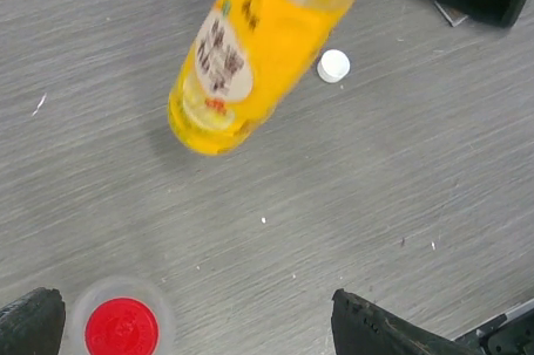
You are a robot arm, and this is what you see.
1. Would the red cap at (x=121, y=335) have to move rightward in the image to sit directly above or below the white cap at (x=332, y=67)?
yes
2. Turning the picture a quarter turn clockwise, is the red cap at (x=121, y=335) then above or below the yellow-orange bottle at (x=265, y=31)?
above
